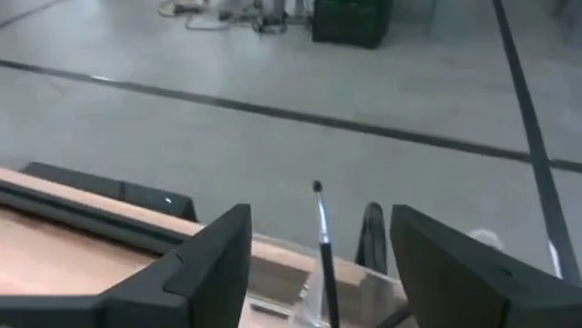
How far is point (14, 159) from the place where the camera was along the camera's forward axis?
1673mm

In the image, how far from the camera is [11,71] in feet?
7.466

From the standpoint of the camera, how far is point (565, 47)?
2500 millimetres

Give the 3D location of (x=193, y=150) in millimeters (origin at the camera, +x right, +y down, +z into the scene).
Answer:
(-447, -62, 1722)

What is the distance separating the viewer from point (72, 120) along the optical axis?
6.227 feet

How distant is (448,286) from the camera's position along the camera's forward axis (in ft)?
0.251

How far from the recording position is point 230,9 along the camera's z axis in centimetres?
298.7

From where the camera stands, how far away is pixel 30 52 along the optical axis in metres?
2.461

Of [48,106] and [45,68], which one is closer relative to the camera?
[48,106]

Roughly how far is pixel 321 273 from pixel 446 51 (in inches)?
101.17

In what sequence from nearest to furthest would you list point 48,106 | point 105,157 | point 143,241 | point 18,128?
1. point 143,241
2. point 105,157
3. point 18,128
4. point 48,106

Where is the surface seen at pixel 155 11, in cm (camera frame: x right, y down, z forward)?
(-111.0, -124.8, 301.1)

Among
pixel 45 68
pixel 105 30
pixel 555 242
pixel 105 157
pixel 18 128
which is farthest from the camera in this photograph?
pixel 105 30

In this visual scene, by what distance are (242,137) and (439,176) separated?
35.39 inches

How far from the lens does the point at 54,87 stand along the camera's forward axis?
2.127 m

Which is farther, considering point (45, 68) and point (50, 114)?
point (45, 68)

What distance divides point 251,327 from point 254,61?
224.6cm

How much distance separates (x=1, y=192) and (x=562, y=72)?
2.753m

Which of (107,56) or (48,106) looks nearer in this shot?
(48,106)

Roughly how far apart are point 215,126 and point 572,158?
1643 millimetres

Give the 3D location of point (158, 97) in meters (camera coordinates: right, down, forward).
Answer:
(-0.731, -0.369, 2.057)

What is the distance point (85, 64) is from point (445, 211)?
2245mm

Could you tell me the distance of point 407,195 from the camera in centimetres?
151.9
